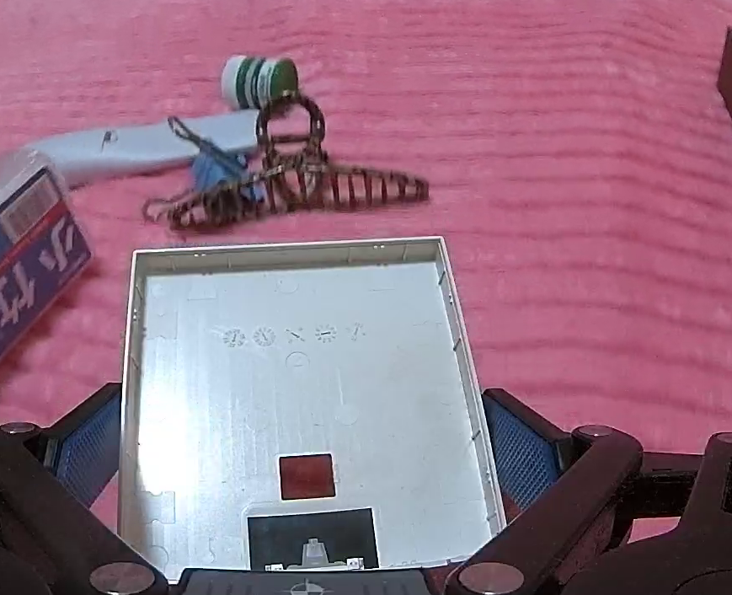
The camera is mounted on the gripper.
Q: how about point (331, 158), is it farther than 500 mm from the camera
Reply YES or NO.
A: NO
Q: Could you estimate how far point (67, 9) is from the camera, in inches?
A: 19.0 in or so.
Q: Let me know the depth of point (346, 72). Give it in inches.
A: 13.2 in from the camera.
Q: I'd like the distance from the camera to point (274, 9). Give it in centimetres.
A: Point (274, 9) sits about 40.2 cm away.
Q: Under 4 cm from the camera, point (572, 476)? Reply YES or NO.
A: NO
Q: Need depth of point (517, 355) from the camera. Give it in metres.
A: 0.200 m, roughly.
